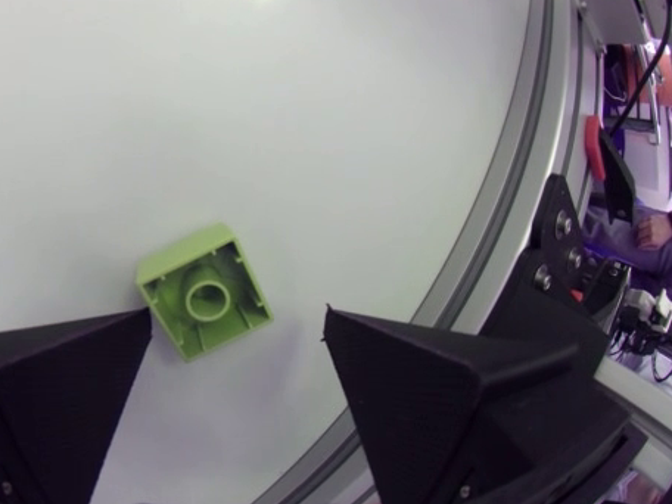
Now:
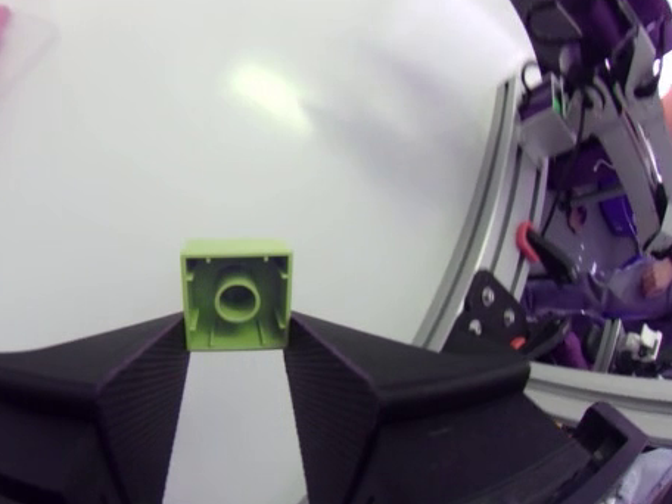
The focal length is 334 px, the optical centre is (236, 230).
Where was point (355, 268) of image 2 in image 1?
[344, 140]
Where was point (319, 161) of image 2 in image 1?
out of view
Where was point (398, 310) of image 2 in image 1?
[418, 226]
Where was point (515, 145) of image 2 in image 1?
[574, 7]
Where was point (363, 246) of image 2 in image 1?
[359, 97]
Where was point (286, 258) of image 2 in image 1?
moved
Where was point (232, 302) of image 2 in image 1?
moved
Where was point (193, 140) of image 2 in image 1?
out of view
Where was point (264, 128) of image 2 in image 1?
out of view
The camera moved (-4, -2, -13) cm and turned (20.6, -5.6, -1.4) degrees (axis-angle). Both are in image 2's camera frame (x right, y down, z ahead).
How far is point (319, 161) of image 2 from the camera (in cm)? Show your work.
Match in image 1: out of view, so can't triangulate
Depth ≈ 25.5 cm
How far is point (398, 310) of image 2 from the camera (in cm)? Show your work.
Match in image 1: (418, 226)
Lens distortion: too large to triangulate
Depth ≈ 24.6 cm
